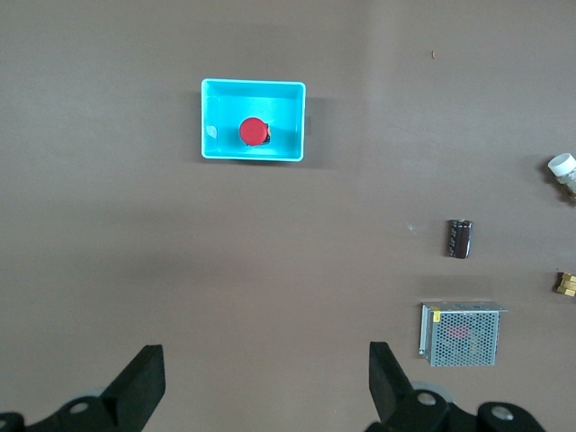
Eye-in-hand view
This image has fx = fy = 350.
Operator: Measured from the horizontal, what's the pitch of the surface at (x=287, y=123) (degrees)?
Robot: 2 degrees
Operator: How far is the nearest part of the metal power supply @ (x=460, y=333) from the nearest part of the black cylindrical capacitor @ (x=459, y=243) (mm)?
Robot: 78 mm
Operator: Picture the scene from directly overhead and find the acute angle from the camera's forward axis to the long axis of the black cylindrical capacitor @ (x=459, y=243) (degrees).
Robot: 3 degrees
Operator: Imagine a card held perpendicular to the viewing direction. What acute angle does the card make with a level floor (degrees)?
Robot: 8 degrees
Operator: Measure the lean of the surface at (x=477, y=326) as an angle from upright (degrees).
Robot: 88 degrees
